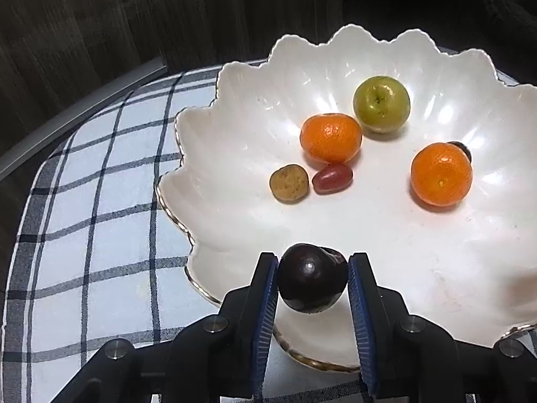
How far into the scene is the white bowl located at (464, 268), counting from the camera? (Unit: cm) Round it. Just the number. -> 20
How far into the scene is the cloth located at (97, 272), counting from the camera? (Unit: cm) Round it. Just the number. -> 20
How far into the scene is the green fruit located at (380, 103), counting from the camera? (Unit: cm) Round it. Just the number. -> 25
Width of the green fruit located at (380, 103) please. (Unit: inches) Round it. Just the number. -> 2
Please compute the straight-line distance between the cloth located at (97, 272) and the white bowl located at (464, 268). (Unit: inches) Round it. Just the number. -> 10
